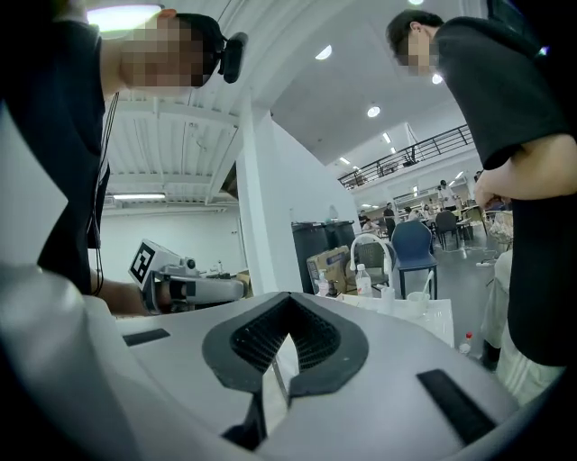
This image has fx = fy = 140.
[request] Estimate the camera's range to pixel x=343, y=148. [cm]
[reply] 589.4
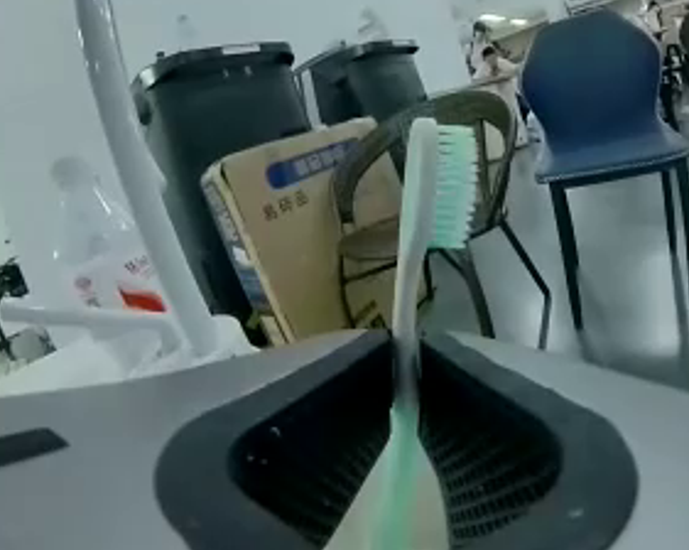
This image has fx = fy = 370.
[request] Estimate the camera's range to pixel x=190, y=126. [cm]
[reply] 99.5
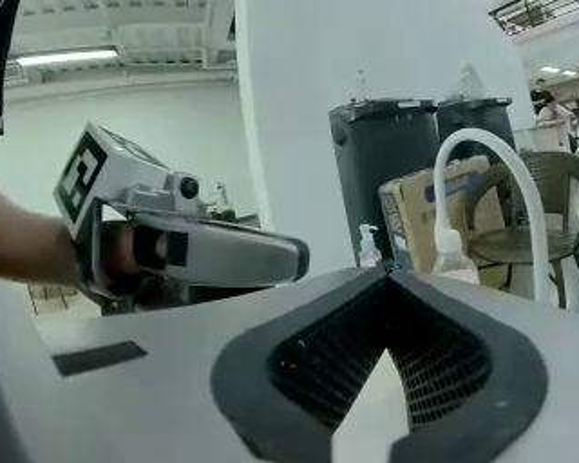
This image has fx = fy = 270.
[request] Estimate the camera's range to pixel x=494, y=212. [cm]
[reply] 107.9
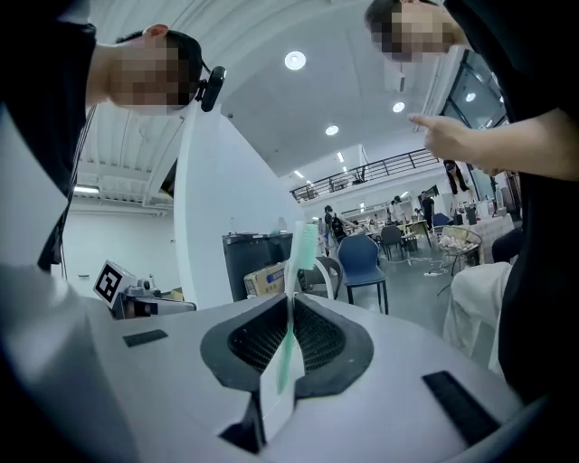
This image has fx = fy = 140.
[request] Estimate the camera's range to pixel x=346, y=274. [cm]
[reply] 136.1
